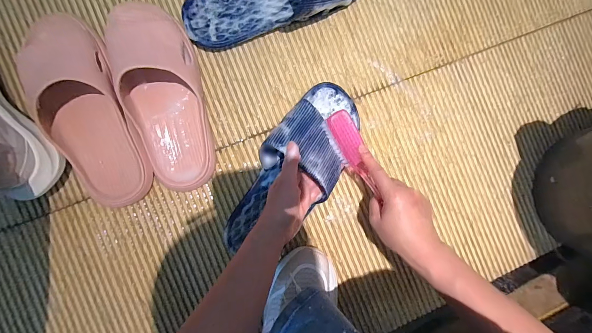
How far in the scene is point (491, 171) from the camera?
1.501ft

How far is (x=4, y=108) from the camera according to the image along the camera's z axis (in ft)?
1.146

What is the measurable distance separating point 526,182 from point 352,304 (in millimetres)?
347

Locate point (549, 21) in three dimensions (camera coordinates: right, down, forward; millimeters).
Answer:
(433, -249, 479)

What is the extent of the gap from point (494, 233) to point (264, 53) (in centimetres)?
46.2

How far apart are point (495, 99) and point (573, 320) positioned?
37.4 centimetres

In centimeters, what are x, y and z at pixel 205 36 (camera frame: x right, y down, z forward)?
(-12.8, -18.3, 39.7)

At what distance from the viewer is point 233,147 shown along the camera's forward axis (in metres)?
0.414

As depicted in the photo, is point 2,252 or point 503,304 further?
point 2,252

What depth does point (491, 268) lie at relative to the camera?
0.451 meters

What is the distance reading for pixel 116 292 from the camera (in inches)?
15.30

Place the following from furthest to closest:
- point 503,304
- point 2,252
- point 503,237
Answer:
point 503,237 → point 2,252 → point 503,304

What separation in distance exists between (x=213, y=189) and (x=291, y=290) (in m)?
0.175

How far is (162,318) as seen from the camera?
391 mm

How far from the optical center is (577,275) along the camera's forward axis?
48.8 centimetres

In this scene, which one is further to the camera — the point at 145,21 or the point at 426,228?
the point at 145,21

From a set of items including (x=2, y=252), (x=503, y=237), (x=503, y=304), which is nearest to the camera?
(x=503, y=304)

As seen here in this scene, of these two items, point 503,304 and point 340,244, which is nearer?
point 503,304

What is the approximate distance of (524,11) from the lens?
0.477m

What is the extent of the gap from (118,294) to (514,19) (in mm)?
750

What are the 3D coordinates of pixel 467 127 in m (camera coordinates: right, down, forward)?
(0.279, -0.063, 0.457)

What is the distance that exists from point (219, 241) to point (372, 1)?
436mm

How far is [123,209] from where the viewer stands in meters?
0.392
